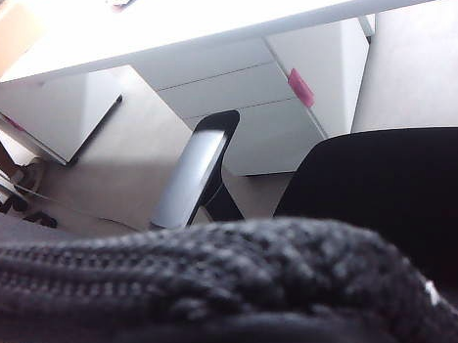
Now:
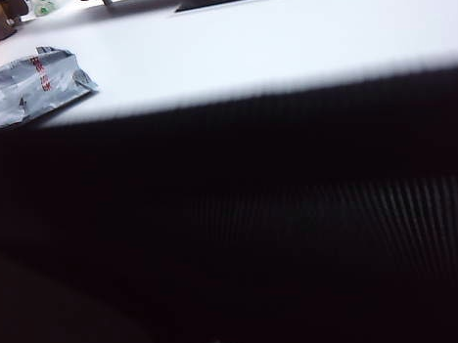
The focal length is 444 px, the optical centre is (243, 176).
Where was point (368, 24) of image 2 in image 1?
out of view
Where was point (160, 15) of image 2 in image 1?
out of view
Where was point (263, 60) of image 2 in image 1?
out of view
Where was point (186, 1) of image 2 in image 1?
out of view
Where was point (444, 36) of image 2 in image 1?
out of view
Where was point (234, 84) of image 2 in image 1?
out of view
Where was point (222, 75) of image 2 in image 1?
out of view
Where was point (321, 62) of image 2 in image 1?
out of view
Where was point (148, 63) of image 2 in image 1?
out of view
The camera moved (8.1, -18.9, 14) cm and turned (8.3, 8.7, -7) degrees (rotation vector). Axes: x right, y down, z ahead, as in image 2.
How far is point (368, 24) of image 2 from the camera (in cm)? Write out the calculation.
Same point in image 1: out of view, so can't triangulate
Depth by eye ≈ 61.0 cm
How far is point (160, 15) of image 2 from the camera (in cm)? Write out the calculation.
Same point in image 1: out of view, so can't triangulate
Depth by eye ≈ 94.8 cm
